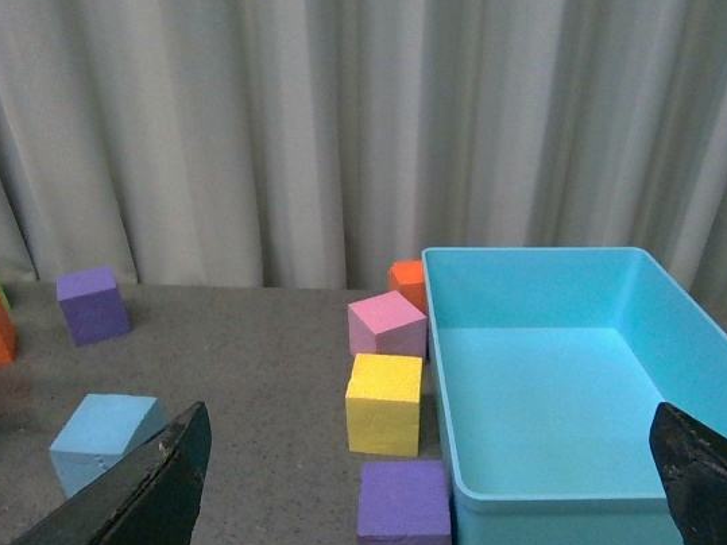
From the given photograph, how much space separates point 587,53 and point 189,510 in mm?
654

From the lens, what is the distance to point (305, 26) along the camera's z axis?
22.14 inches

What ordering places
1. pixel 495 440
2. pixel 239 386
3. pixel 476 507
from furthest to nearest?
pixel 239 386 → pixel 495 440 → pixel 476 507

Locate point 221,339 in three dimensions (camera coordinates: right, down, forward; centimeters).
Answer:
(-16.2, 7.7, 61.7)

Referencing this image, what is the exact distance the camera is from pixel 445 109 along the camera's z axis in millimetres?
638

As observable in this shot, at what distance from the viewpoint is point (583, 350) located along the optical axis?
1.905 ft

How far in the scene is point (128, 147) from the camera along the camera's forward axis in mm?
667

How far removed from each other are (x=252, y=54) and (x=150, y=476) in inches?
23.86

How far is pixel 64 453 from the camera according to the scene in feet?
1.291

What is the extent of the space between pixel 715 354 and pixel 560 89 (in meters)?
0.329

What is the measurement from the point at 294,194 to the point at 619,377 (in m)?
0.419

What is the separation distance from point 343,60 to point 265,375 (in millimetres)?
361

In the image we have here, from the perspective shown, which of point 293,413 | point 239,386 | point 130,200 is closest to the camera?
point 293,413

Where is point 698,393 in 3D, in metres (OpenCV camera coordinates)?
(0.291, 0.105, 0.452)

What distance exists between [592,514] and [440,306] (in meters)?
0.330

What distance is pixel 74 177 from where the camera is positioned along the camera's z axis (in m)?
0.660

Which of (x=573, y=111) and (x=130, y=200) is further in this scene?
(x=130, y=200)

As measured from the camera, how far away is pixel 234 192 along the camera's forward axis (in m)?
0.659

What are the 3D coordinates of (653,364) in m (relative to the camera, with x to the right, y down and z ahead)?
(0.292, 0.093, 0.528)

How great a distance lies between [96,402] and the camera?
43.5 centimetres

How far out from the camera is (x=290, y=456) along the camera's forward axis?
458mm

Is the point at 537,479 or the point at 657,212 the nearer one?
the point at 537,479

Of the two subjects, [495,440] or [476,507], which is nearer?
[476,507]
